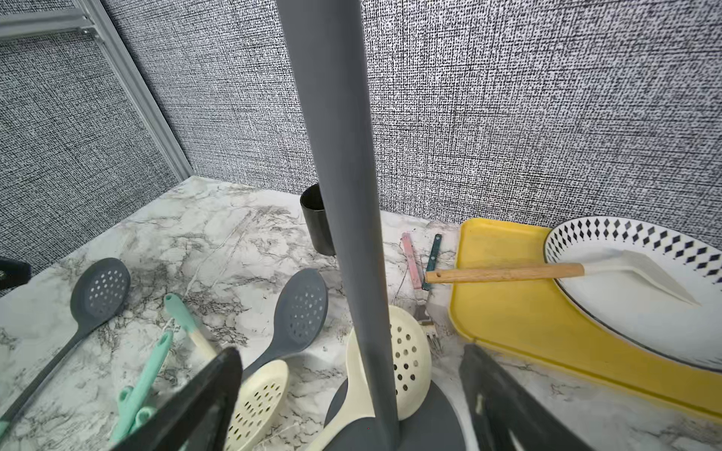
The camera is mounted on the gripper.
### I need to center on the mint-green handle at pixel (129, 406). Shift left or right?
My answer: left.

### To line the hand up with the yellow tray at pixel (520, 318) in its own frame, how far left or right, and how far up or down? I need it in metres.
Aligning the claw with the yellow tray at pixel (520, 318) in the tool frame takes 0.213 metres to the right and 0.162 metres down.

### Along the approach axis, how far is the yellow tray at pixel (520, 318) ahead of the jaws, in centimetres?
The yellow tray at pixel (520, 318): 17.5 centimetres.

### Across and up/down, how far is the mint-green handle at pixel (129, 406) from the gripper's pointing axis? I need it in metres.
It's 0.251 metres to the left and 0.214 metres down in the gripper's frame.

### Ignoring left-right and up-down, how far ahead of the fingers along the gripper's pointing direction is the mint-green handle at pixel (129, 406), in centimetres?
10.0 centimetres or so.

